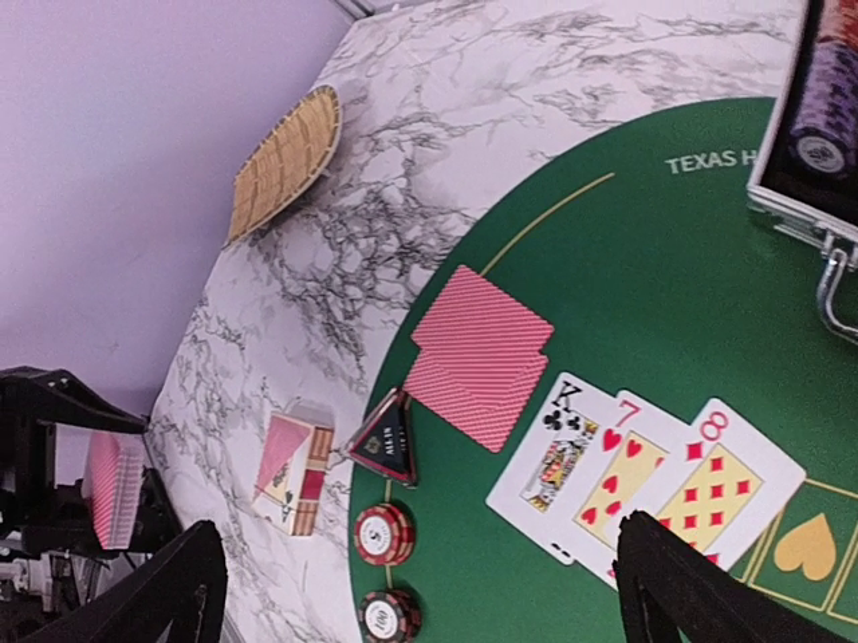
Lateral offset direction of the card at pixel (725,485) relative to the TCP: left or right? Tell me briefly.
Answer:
I'd say right.
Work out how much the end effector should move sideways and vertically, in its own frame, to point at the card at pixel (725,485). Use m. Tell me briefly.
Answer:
You'd move 0.144 metres to the right and 0.060 metres down.
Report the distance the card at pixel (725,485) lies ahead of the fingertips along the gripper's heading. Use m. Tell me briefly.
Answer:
Roughly 0.060 metres.
